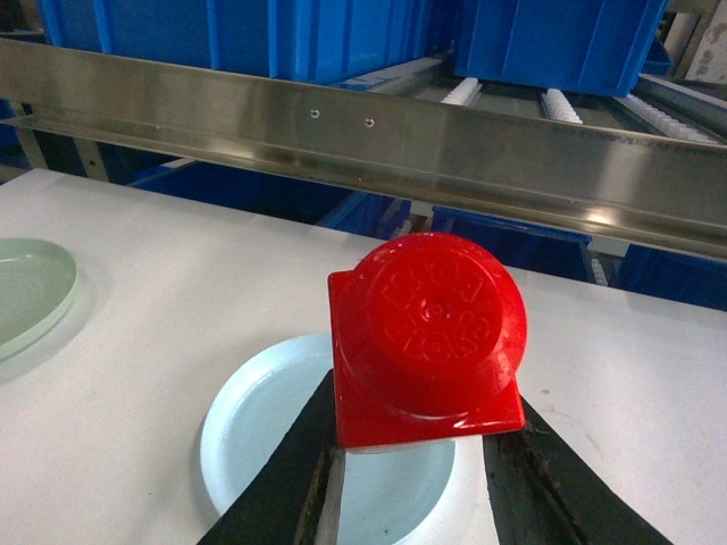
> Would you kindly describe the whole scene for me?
A red block with a single round stud is held between black gripper fingers above a pale blue plate on a white table. A pale green plate is partly visible at the left edge. Behind the table there is a metal conveyor with white rollers and blue bins.
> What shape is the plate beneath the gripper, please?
It is round.
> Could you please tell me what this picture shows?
A black gripper is holding a red block with a round stud over a white table with pale plates on it.
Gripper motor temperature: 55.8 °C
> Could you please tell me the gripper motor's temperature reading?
55.8 °C
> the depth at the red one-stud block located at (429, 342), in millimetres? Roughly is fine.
66
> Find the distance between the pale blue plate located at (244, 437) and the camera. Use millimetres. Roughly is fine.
335
